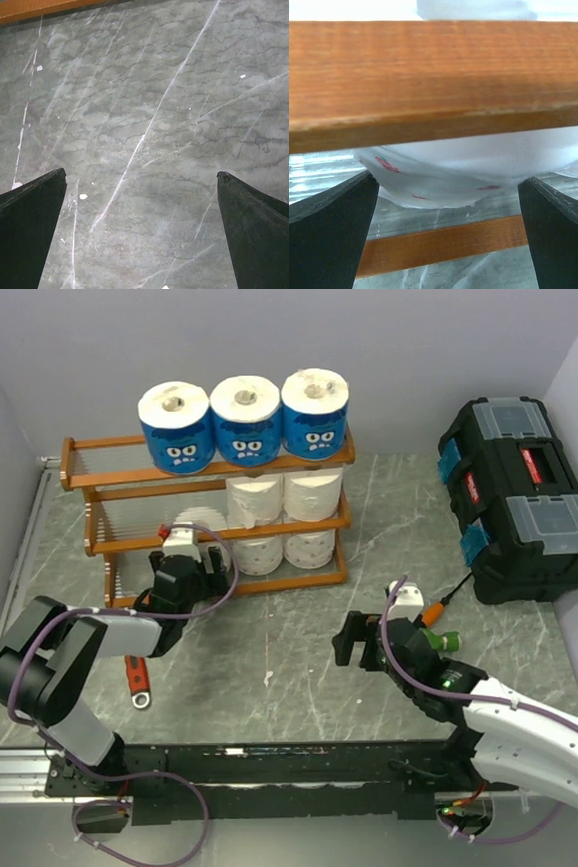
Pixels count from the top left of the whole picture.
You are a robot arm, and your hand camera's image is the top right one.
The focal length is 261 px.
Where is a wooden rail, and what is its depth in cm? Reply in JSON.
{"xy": [444, 72], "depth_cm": 4.1}
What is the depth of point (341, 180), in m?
0.182
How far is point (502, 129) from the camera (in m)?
0.046
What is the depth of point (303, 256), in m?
0.078
